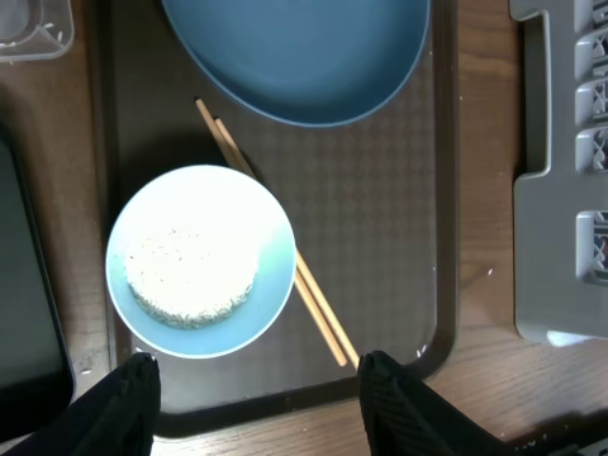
With respect to the gripper tips, the lateral displacement of the rice is 4.4 centimetres left.
With the gripper as reference, the brown serving tray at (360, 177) sits to the right.
Measured along the approach axis, the fingertips are short of the rice by 17.6 centimetres.
Measured along the approach axis, the fingertips are short of the brown serving tray by 25.8 centimetres.
